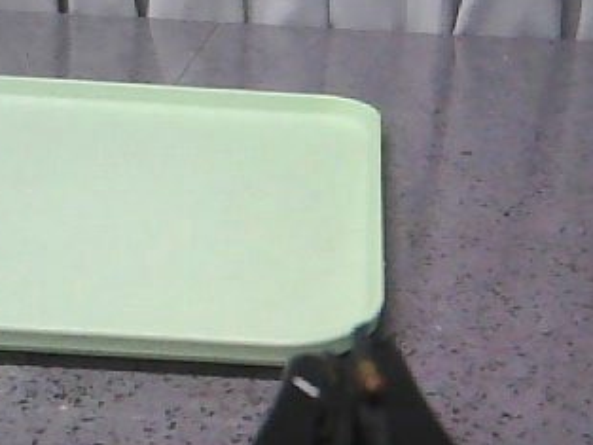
Along the camera's viewing axis, the point at <311, 288> is 34.5 centimetres out.
The range from the camera to the point at <470, 389> is 29.5 centimetres.
The point at <55, 300> appears at a camera distance of 33.4 centimetres.
Between the point at <446, 349> and the point at <323, 389>, the one closer to the camera is the point at <323, 389>.
